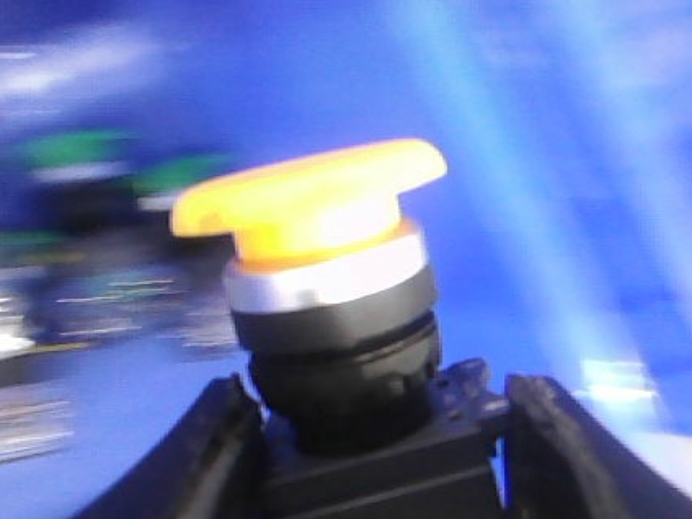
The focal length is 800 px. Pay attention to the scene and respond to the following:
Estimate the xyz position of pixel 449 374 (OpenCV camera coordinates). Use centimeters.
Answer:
(1.6, 1.7, 12.1)

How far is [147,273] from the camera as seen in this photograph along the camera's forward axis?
0.958 feet

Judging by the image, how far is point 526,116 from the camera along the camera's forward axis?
255 mm

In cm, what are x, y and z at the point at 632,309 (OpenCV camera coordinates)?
(9.5, 1.7, 26.5)

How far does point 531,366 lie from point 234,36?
0.476 feet

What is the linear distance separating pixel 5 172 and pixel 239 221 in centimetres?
22.3

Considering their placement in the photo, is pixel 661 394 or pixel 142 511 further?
pixel 661 394

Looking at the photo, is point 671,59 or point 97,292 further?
point 671,59

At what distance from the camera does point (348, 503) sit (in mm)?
102

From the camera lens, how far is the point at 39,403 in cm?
28.4

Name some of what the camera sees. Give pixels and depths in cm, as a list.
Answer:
- yellow mushroom-head push button (328, 306): 9.8 cm
- blue wall (640, 141): 24.7 cm

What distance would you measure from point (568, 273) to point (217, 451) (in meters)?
0.152

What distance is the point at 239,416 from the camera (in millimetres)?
100

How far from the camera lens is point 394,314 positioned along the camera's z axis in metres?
0.102

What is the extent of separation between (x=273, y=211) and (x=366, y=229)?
12 mm

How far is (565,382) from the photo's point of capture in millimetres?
219

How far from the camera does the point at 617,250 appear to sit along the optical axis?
0.843 ft

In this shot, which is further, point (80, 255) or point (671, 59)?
point (671, 59)
